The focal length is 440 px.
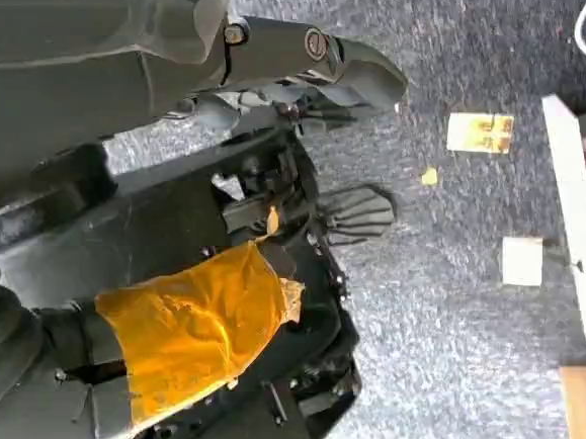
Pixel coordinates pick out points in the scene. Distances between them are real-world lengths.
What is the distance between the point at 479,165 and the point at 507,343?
1.046ft

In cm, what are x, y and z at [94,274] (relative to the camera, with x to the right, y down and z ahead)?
(-11.0, 3.0, 24.1)

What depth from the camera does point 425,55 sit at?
57.0 centimetres

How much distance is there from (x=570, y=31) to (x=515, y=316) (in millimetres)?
422

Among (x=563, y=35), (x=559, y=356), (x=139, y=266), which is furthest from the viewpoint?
(x=559, y=356)

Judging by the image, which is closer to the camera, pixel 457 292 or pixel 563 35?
pixel 563 35

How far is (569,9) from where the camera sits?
49.6 cm

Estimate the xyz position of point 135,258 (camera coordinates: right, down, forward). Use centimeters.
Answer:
(-9.2, 2.3, 25.4)

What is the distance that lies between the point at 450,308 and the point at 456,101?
34.2 cm

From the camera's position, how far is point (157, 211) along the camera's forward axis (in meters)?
0.260

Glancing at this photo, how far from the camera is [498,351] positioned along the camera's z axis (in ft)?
2.399

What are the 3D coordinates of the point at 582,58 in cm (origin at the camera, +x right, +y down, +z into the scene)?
(34.5, -19.3, 51.1)

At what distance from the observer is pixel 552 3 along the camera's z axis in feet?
1.637

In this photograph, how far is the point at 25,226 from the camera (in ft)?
0.726

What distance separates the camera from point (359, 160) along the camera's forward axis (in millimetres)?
667

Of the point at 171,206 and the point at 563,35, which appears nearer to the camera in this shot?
the point at 171,206

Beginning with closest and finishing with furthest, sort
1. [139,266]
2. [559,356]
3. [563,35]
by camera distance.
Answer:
[139,266] < [563,35] < [559,356]

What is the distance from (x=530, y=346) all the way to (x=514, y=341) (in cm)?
2.6

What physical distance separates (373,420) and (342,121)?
63.3cm

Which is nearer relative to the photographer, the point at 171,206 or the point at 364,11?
the point at 171,206

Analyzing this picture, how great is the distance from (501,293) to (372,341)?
25.0cm

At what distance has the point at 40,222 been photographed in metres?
0.225

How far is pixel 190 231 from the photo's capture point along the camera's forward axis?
0.274m
